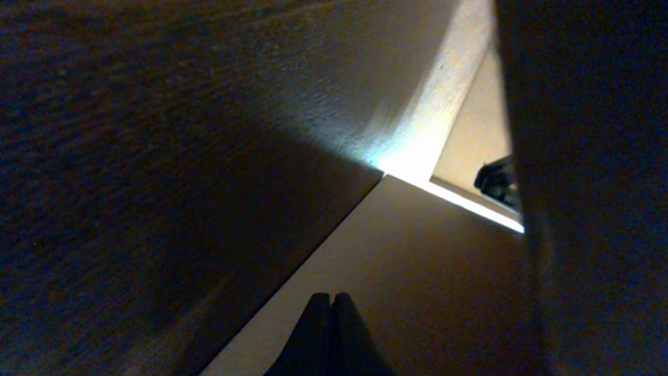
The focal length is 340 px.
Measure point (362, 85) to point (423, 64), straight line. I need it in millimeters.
About 89 millimeters.
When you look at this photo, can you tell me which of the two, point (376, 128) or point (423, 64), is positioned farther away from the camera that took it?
I'd go with point (423, 64).
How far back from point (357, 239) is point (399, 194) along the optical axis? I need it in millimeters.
I'd say 51 millimeters.
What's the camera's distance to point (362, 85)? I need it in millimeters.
115 millimeters from the camera.
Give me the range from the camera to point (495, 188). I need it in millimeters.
Approximately 208 millimeters.
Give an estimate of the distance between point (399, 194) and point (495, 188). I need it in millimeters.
I'd say 59 millimeters.
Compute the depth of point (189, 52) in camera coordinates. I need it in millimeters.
About 46 millimeters from the camera.
